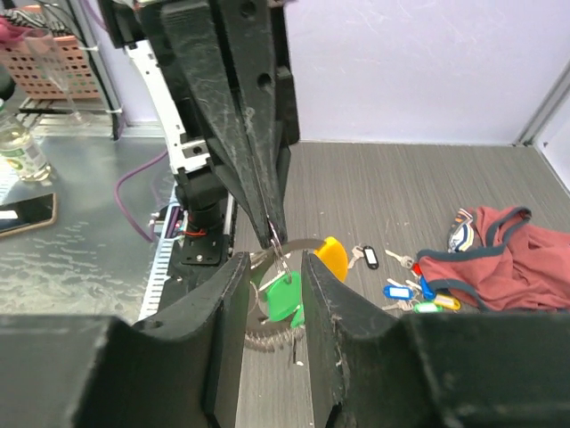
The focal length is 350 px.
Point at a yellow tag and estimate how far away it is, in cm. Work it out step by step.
Pixel: (448, 302)
Endpoints: (435, 298), (459, 305)
Apparent size = sqrt((459 - 435)^2 + (305 - 298)^2) = 25 px
Physical size ≈ 4.0 cm
Depth = focal length * physical size / apparent size = 350 * 4.0 / 25 = 56.0 cm
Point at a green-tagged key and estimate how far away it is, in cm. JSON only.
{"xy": [283, 293], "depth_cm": 18.0}
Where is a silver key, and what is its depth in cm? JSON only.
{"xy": [406, 262], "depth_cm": 62.4}
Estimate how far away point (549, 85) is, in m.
0.78
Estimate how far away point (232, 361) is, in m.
0.09
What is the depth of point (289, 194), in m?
0.73
